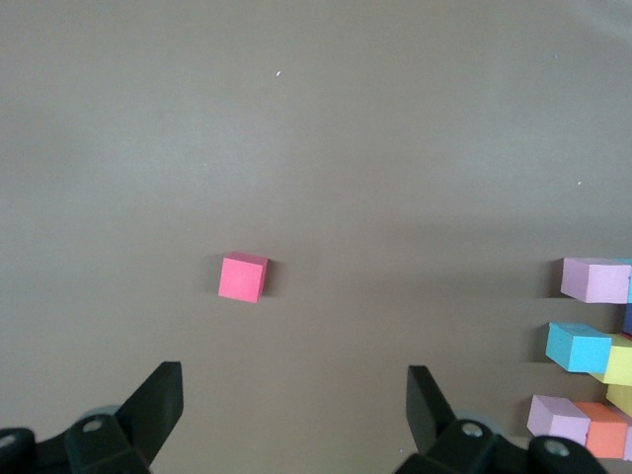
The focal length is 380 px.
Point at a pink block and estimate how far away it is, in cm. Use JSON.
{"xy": [242, 276], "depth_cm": 57.2}
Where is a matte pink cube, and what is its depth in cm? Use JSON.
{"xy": [554, 415], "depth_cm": 60.3}
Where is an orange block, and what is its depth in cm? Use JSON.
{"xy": [608, 429], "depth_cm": 60.5}
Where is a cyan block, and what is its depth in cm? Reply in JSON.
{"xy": [576, 346], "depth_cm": 57.8}
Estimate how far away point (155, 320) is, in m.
0.642
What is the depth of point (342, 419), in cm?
66.5
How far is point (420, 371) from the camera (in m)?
0.138
